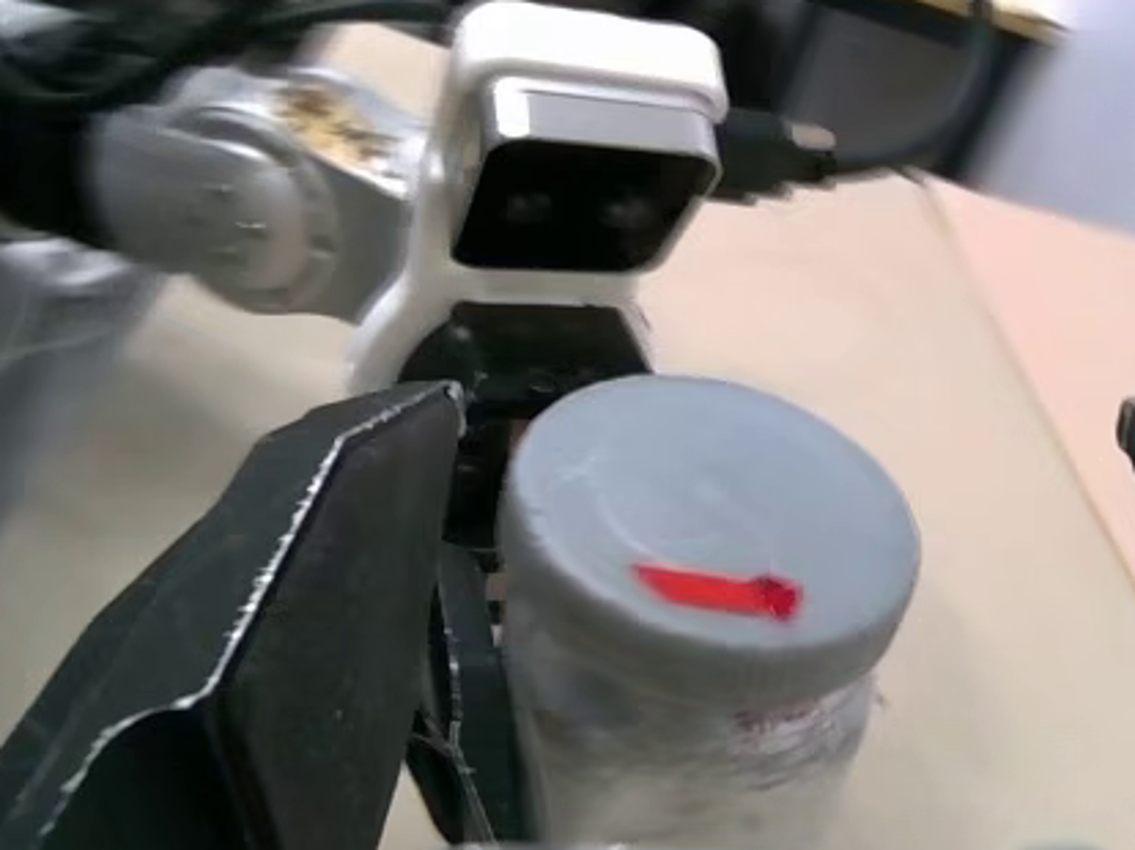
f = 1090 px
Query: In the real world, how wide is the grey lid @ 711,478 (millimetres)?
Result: From the image, the width of the grey lid @ 711,478 is estimated at 51 mm.
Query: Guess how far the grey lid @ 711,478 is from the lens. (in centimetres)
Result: In this image, the depth of the grey lid @ 711,478 is roughly 14.0 cm.
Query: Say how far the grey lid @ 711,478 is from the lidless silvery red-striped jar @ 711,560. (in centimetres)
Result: Taking depth into account, the grey lid @ 711,478 and the lidless silvery red-striped jar @ 711,560 are 1.3 cm apart.
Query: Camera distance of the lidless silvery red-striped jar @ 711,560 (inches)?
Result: Relative to the camera, the lidless silvery red-striped jar @ 711,560 sits at a depth of 5.1 in.
